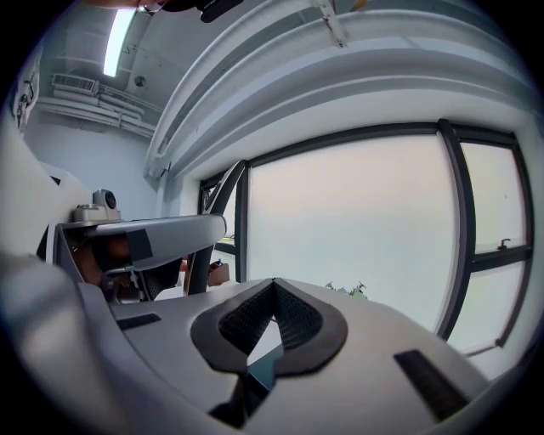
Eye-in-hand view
> Of pixel (383,151) and pixel (158,199), which lies nearer to the camera?
pixel (383,151)
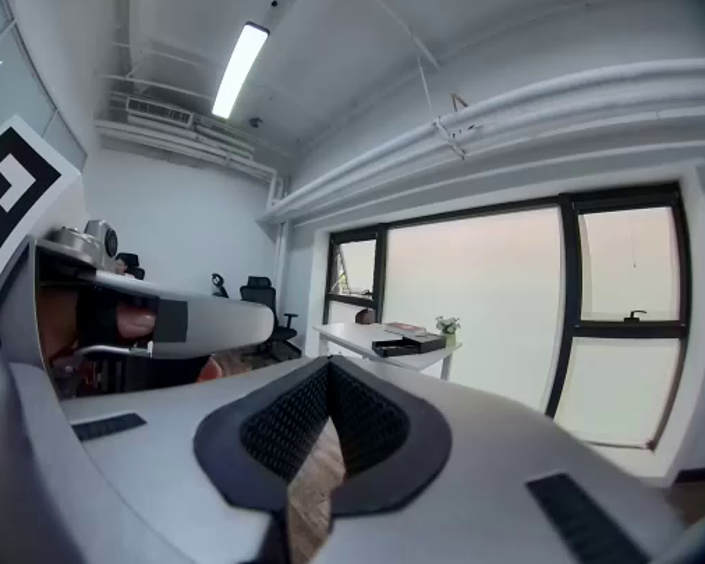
> Of pixel (252,177) and pixel (368,261), which lies nearer to the camera?
pixel (368,261)
